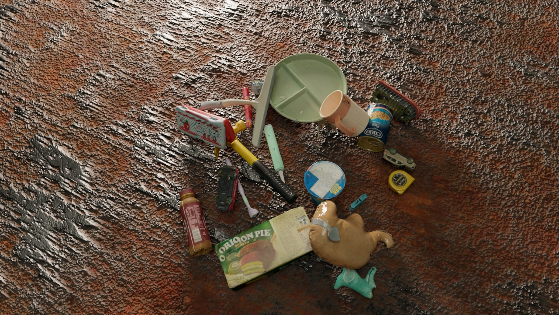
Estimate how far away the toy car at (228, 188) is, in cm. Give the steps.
Edges: (230, 165), (224, 211)
True size ≈ 12.1 cm
Apparent size = √((230 − 224)² + (211 − 165)²) = 46 px
Focal length ≈ 400 px
Depth = focal length × true size ÷ apparent size = 400 × 12.1 ÷ 46 = 105.2 cm
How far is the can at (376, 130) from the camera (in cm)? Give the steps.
Edges: (382, 103), (368, 150)
True size ≈ 13.1 cm
Apparent size = √((382 − 368)² + (150 − 103)²) = 49 px
Depth = focal length × true size ÷ apparent size = 400 × 13.1 ÷ 49 = 106.9 cm
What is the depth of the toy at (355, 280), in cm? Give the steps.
Edges: (333, 285), (376, 285)
True size ≈ 9.9 cm
Apparent size = 376 − 333 = 43 px
Depth = focal length × true size ÷ apparent size = 400 × 9.9 ÷ 43 = 92.1 cm
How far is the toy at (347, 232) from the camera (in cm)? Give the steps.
Edges: (316, 208), (392, 247)
True size ≈ 20.0 cm
Apparent size = √((392 − 316)² + (247 − 208)²) = 85 px
Depth = focal length × true size ÷ apparent size = 400 × 20.0 ÷ 85 = 94.1 cm
